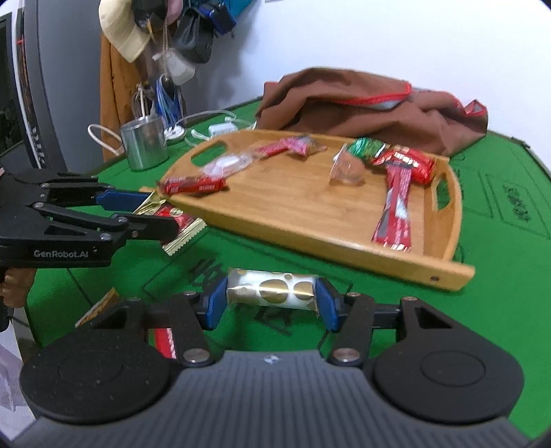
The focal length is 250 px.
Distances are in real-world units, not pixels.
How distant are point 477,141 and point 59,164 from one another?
1.644m

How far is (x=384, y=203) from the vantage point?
268mm

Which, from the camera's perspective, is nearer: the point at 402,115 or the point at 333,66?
the point at 402,115

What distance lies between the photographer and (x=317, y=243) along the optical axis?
0.209 meters

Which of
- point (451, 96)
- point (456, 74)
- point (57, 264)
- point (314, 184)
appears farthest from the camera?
point (456, 74)

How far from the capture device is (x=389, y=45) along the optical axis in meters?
0.620

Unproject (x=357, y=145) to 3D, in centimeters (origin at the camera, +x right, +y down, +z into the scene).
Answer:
(12.4, -10.6, 34.6)

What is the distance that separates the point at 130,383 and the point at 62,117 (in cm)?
137.2

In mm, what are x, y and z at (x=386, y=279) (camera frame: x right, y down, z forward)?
(96, 50, 195)

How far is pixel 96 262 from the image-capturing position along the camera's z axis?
0.121m

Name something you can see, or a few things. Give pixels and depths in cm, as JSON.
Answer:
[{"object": "candy packet", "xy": [185, 223], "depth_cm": 19.7}]

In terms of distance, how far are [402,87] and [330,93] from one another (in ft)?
0.521

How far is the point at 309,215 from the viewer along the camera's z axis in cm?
26.2

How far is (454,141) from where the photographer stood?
0.384 metres

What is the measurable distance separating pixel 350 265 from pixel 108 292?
22.3 cm

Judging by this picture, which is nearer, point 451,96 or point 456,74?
point 451,96

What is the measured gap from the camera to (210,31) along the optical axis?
0.703 metres

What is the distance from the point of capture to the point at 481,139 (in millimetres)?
496
